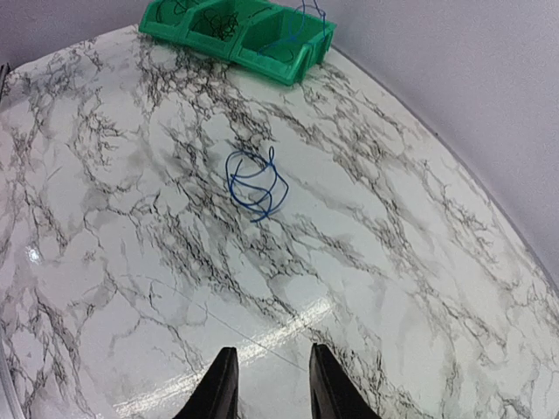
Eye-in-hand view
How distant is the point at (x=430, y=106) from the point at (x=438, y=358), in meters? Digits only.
0.43
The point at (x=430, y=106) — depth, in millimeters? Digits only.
490
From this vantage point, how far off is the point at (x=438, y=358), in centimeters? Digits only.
27
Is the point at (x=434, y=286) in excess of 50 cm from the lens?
No
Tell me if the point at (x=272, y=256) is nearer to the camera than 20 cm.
No
